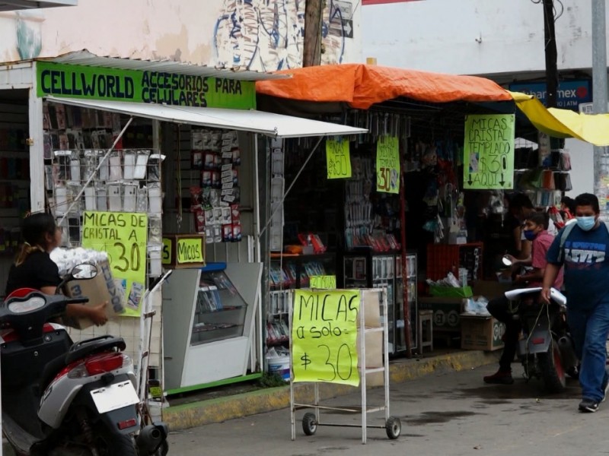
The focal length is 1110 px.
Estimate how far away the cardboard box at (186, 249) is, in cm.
925.0
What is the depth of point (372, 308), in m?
8.23
